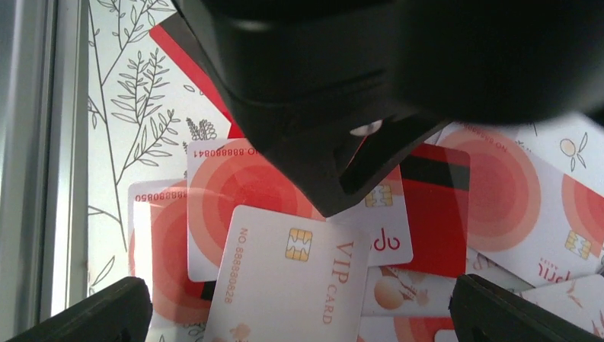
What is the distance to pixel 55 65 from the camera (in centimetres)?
14.1

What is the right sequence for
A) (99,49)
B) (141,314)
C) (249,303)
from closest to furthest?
(141,314), (249,303), (99,49)

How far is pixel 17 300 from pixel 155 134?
0.076m

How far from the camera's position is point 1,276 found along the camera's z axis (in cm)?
11.0

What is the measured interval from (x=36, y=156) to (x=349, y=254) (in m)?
0.130

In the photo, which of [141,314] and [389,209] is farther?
[389,209]

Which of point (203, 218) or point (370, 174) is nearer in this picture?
point (370, 174)

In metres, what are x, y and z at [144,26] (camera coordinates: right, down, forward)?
(-0.069, -0.063, 0.142)

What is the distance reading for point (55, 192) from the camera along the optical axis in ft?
0.416

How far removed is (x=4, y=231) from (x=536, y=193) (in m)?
0.213

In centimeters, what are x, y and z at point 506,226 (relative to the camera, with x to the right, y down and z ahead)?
(8.7, 2.4, 13.9)

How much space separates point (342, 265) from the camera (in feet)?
0.406

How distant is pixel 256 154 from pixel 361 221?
50mm

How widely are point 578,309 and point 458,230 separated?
0.057 metres

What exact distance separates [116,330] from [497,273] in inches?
5.44

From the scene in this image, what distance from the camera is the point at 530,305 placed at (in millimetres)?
70

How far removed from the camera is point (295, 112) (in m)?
0.041

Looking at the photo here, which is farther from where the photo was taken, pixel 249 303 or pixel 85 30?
pixel 85 30

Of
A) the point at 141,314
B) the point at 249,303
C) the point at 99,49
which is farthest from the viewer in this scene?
the point at 99,49

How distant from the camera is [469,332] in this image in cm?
8.7

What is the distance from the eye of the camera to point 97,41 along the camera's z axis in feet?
0.452

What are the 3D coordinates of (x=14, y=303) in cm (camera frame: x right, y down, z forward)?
(-10.1, 4.7, 11.2)

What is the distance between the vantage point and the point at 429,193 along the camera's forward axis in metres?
0.137
